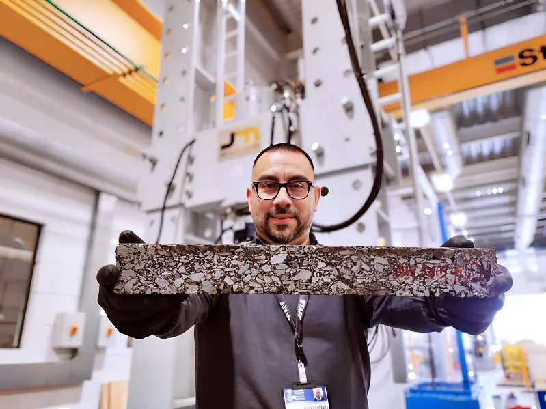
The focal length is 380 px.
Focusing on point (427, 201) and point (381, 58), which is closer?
point (427, 201)

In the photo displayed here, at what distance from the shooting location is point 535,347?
3445 millimetres

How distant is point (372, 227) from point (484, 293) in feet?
2.18

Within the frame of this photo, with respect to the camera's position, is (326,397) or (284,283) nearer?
(284,283)

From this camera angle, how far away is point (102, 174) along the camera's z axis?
91.9 inches

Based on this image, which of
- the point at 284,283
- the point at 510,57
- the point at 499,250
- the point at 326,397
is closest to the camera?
the point at 284,283

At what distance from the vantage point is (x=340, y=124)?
1.33 m

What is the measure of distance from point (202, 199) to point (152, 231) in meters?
0.27

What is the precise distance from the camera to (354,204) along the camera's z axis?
125 cm

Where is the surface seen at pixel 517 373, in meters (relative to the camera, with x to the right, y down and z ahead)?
(3.28, 2.26, 5.13)

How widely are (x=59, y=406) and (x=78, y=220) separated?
1.02 metres

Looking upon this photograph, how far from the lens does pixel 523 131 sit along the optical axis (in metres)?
3.89

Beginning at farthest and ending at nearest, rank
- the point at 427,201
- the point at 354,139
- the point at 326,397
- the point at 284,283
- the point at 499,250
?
1. the point at 499,250
2. the point at 427,201
3. the point at 354,139
4. the point at 326,397
5. the point at 284,283

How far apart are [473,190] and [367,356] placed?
573cm

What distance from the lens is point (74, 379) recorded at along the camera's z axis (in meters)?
2.11

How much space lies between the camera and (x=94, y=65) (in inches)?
80.6

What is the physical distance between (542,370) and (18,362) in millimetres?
3375

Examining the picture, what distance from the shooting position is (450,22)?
3710mm

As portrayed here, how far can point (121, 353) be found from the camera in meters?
2.55

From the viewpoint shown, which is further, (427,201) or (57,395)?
(427,201)

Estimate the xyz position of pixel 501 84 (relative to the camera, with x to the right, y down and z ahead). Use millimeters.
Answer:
(1548, -816, 2598)

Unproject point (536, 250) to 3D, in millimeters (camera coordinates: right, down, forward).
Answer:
(5589, 987, 8136)

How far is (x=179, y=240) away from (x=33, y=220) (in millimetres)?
1064
